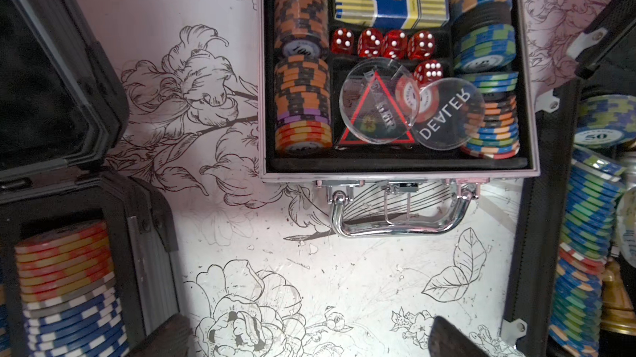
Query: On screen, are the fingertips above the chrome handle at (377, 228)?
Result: no
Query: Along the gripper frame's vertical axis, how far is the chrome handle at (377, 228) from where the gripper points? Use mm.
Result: down: 21 millimetres
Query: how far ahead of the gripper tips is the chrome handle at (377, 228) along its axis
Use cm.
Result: about 9.5 centimetres
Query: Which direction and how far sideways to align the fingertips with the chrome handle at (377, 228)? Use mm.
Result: right: 52 millimetres
